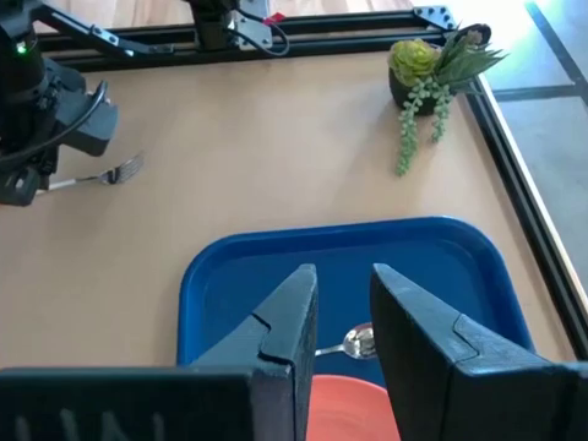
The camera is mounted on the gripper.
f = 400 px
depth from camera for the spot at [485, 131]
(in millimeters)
579 mm

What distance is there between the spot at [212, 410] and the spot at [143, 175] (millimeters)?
561 mm

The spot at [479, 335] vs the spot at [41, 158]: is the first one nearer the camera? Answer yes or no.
Yes

